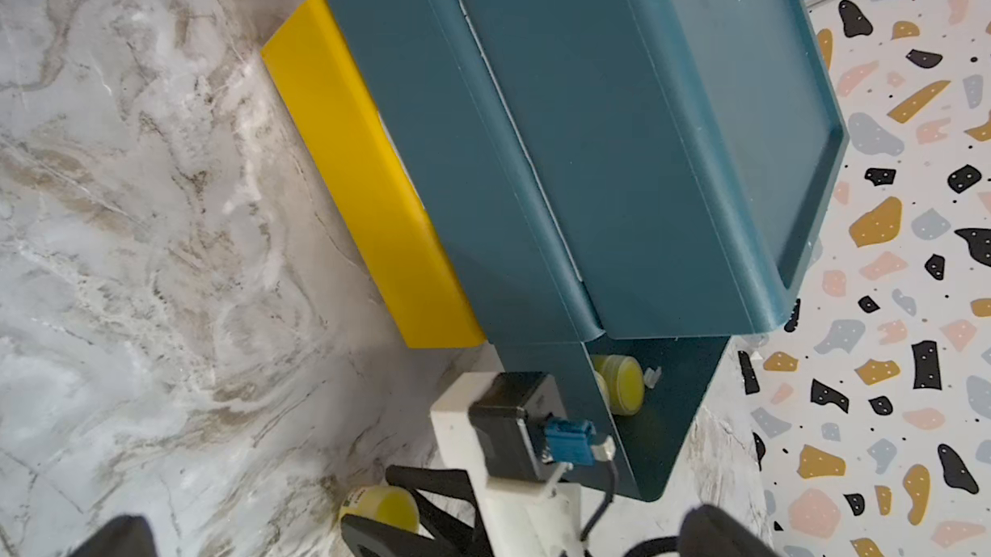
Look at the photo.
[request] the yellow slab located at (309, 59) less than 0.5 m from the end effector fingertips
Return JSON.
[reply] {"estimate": true}
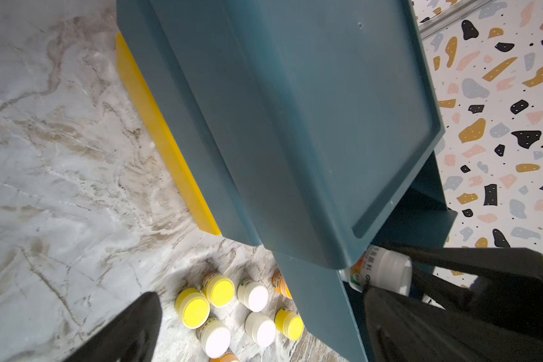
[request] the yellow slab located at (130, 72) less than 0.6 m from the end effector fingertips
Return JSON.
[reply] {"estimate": true}
